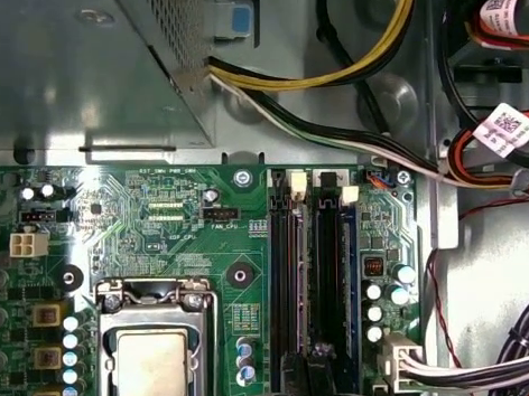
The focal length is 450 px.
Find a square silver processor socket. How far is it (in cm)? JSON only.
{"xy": [150, 356], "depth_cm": 18.9}
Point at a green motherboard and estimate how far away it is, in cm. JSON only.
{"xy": [21, 243], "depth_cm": 18.6}
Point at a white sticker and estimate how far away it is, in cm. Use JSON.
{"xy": [499, 9], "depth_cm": 14.8}
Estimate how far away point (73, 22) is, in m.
0.073
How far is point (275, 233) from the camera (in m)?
0.194
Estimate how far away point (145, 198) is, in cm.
19.8
